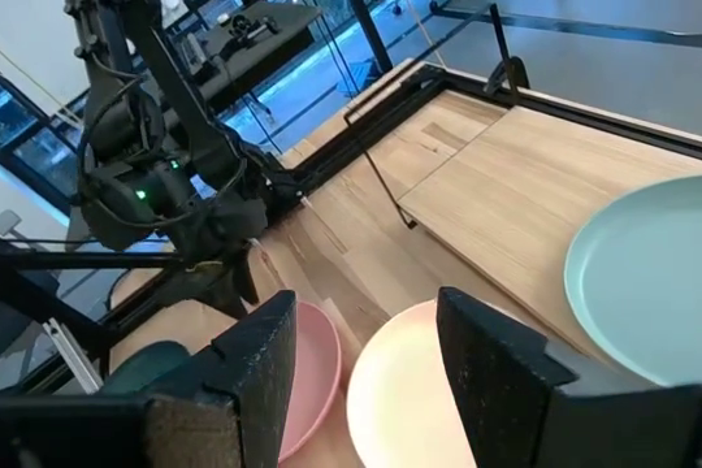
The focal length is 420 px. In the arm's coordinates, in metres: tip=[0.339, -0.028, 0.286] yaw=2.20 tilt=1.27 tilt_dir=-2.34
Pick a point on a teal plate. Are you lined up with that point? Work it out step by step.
Teal plate: at (658, 272)
Going straight down, the gripper lands: below the image
Error right in the image ≈ 0.132 m
Error up in the image ≈ 0.141 m
Image right, in the arm's axes = (cos(yaw), sin(yaw)) = (cos(2.20), sin(2.20)) = (-0.589, 0.808)
Image up, in the arm's axes = (-sin(yaw), cos(yaw)) = (-0.808, -0.589)
Move = error right × image right + error up × image up = 0.132 × (-0.589, 0.808) + 0.141 × (-0.808, -0.589) = (-0.192, 0.024) m
Goal = tip + move = (0.339, -0.028) + (-0.192, 0.024) = (0.147, -0.004) m
Length of the move = √((-0.192)² + 0.024²) = 0.193 m
Lined up (within 0.02 m)? 0.193 ≥ 0.02, so no
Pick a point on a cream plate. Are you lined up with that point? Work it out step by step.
Cream plate: at (411, 382)
Going straight down, the gripper lands: below the image
Error right in the image ≈ -0.082 m
Error up in the image ≈ 0.146 m
Image right, in the arm's axes = (cos(yaw), sin(yaw)) = (cos(2.20), sin(2.20)) = (-0.589, 0.808)
Image up, in the arm's axes = (-sin(yaw), cos(yaw)) = (-0.808, -0.589)
Move = error right × image right + error up × image up = -0.082 × (-0.589, 0.808) + 0.146 × (-0.808, -0.589) = (-0.070, -0.152) m
Goal = tip + move = (0.339, -0.028) + (-0.070, -0.152) = (0.269, -0.180) m
Length of the move = √((-0.070)² + (-0.152)²) = 0.167 m
Lined up (within 0.02 m)? 0.167 ≥ 0.02, so no
